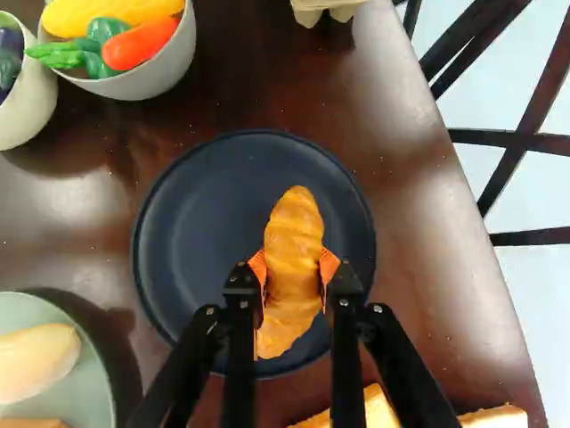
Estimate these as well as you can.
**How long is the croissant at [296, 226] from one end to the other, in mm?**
Around 132 millimetres long.

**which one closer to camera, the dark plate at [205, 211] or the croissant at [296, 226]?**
It's the croissant.

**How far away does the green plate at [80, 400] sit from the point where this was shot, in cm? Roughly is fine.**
Approximately 21 centimetres.

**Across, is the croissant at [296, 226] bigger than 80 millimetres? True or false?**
False.

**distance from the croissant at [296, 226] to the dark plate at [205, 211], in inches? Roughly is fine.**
Roughly 5 inches in a straight line.

